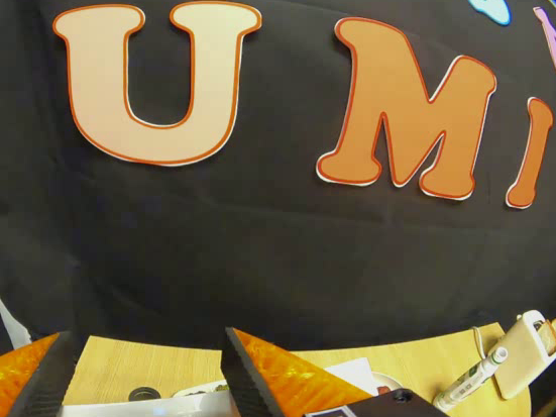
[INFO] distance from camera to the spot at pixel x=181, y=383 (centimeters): 49.4
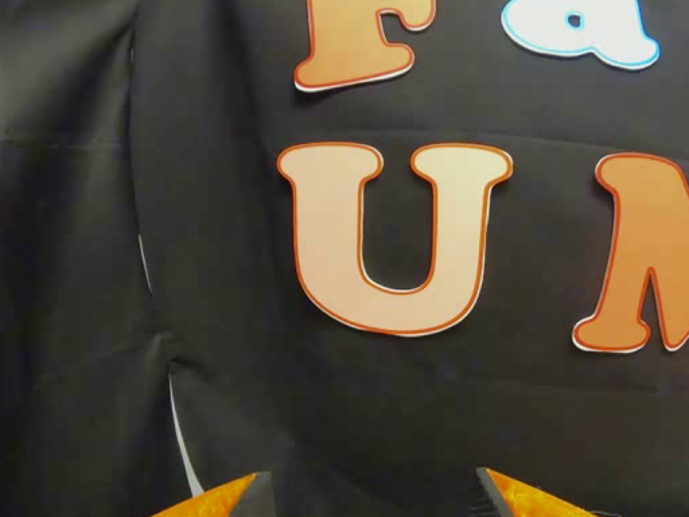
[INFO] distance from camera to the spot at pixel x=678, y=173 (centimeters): 44.2
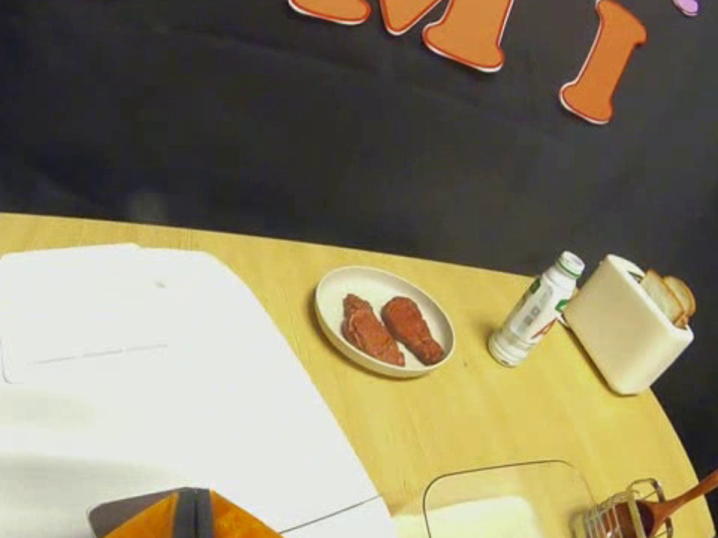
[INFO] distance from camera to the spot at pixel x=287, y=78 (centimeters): 66.0
